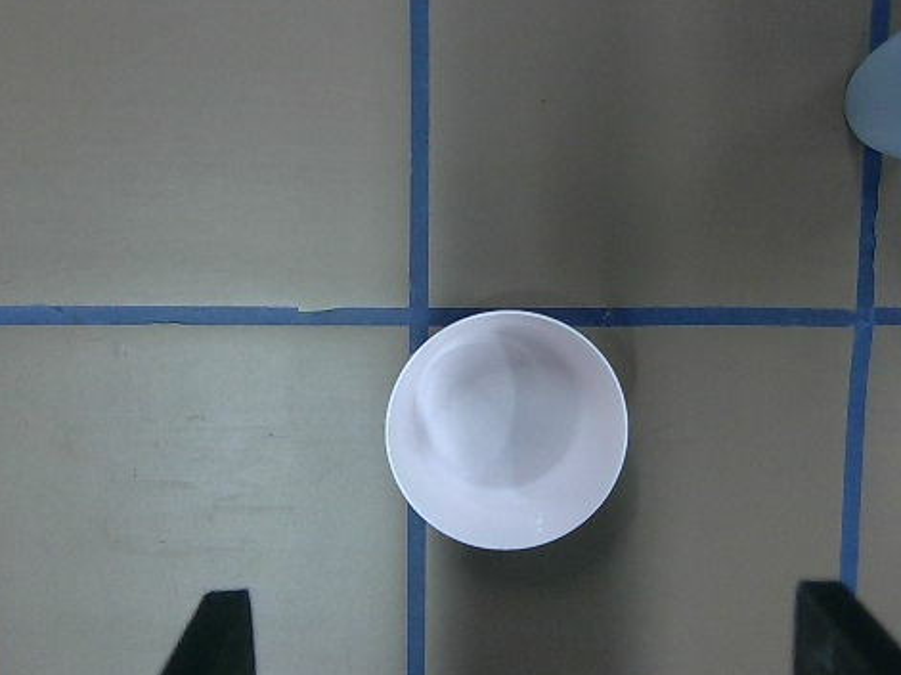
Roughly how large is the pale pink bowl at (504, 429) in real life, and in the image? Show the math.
Physical size ≈ 11.9 cm
Edges: (385, 431), (628, 431)
Apparent size = 628 - 385 = 243 px
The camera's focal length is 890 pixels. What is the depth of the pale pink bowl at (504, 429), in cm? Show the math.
Distance = focal length × physical size / apparent size = 890 × 11.9 / 243 = 43.6 cm
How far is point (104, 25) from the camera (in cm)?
45.4
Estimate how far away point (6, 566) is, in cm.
47.8
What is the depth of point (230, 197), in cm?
46.4
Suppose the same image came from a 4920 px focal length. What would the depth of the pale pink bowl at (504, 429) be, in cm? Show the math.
Distance = focal length × physical size / apparent size = 4920 × 11.9 / 243 = 240.9 cm
